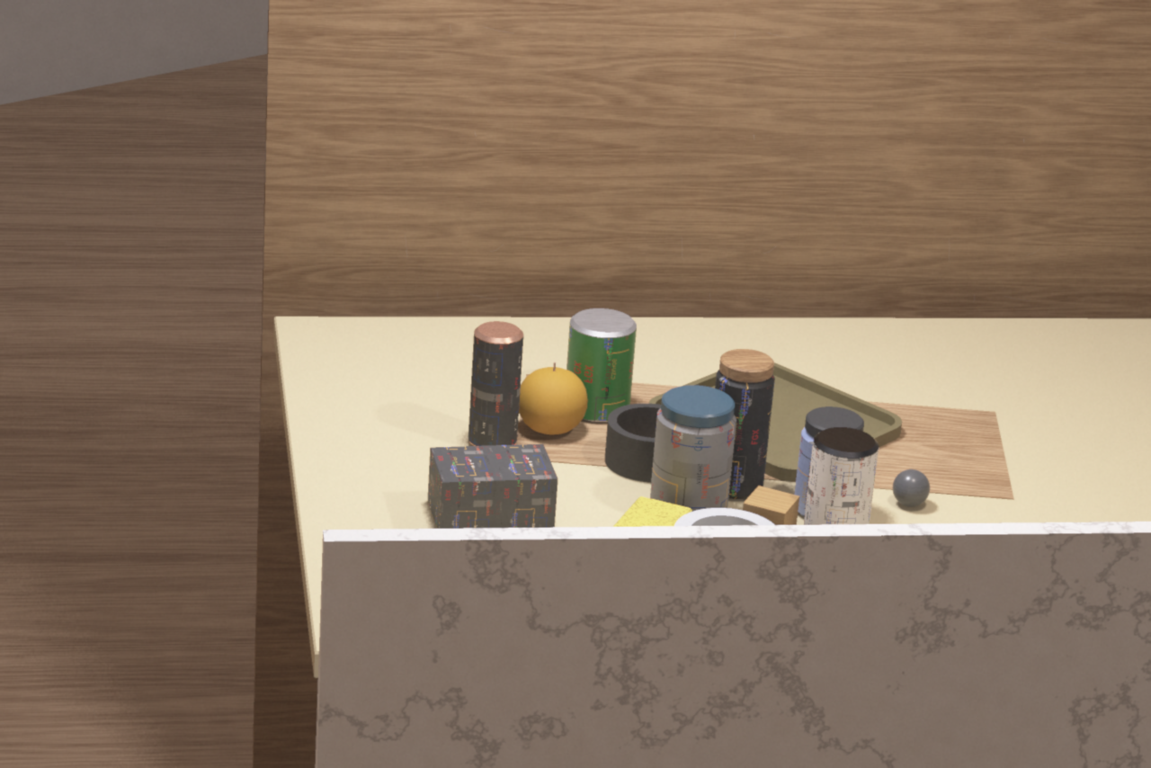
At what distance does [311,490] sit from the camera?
286.2cm

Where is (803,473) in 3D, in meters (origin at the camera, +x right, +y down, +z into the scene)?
(0.236, 0.093, 2.859)

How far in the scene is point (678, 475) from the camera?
282.0cm

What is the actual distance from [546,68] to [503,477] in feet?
2.173

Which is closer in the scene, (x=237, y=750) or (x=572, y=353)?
(x=572, y=353)

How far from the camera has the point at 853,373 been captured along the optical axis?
10.574ft

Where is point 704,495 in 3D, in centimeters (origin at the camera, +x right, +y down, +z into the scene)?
(13.2, 11.4, 282.8)

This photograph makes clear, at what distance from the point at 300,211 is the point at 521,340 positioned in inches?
18.60

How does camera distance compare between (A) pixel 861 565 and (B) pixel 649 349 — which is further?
(B) pixel 649 349

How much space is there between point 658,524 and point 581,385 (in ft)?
0.918

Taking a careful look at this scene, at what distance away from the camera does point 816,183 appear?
3365 mm

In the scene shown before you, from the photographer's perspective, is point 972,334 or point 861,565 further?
point 972,334

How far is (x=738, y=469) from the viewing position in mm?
2885

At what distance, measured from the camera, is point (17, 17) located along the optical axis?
6203 mm

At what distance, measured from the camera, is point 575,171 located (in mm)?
3313

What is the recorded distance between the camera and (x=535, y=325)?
10.793 feet

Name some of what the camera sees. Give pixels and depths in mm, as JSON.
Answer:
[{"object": "can", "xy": [602, 359], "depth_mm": 3015}]

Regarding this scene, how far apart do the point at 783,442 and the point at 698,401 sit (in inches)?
9.45
